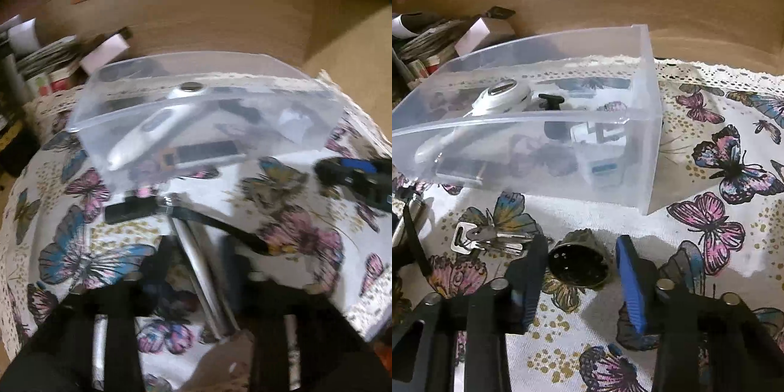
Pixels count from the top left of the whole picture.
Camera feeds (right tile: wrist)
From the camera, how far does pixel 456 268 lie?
13.5 centimetres

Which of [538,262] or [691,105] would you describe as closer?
[538,262]

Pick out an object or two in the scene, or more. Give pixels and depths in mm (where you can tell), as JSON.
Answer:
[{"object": "clear plastic box", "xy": [550, 150]}, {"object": "white thermometer", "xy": [502, 96], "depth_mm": 192}, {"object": "small dark metal cup", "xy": [581, 263], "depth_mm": 116}, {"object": "butterfly tablecloth", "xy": [750, 255], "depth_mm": 111}]

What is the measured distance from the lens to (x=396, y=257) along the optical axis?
12.1 cm

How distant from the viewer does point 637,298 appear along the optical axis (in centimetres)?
7.5

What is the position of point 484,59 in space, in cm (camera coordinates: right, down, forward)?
(-13.1, -17.2, 22.6)

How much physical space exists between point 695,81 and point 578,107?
144 millimetres

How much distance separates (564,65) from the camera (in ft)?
0.857

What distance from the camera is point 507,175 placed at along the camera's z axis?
0.479 feet

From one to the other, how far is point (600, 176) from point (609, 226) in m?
0.035

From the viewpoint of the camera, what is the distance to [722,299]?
0.223ft

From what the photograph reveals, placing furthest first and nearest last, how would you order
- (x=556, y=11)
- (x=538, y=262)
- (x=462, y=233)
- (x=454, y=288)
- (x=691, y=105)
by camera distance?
(x=556, y=11) → (x=691, y=105) → (x=462, y=233) → (x=454, y=288) → (x=538, y=262)

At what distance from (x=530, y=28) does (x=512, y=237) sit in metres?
0.332

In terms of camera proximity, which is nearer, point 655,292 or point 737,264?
point 655,292

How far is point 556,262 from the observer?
0.379 feet

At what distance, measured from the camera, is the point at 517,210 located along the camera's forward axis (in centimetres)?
15.7

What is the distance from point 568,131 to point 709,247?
0.106m

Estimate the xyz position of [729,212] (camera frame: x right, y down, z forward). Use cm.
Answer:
(9.6, 1.2, 13.2)
